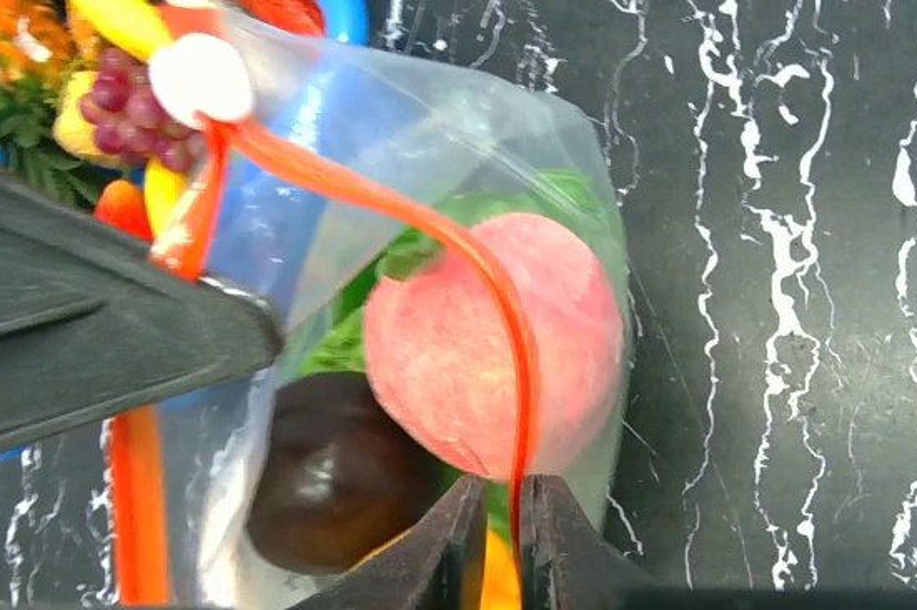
What's the range from the camera to the food at (351,481)?
The food at (351,481) sits about 19.7 centimeters away.

need to line the fingers up with the food at (351,481), which way, left or right?
Left for the food at (351,481).

